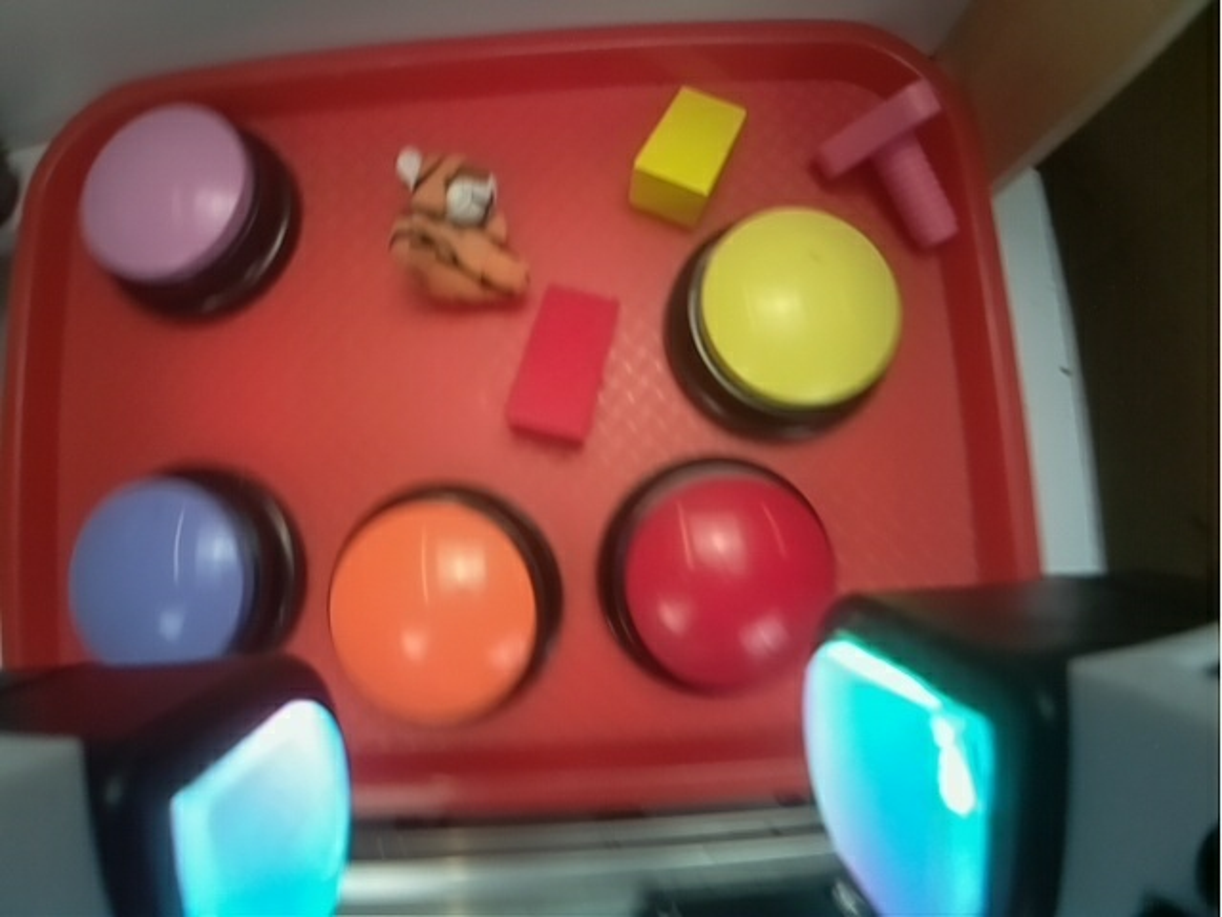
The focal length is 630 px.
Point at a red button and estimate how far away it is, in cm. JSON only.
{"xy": [720, 579], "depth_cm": 21.1}
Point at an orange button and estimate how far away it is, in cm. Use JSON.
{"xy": [434, 608], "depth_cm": 21.2}
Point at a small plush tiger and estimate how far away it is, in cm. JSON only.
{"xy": [453, 230], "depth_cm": 22.5}
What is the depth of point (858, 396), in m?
0.229
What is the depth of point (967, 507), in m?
0.245
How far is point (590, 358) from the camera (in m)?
0.237
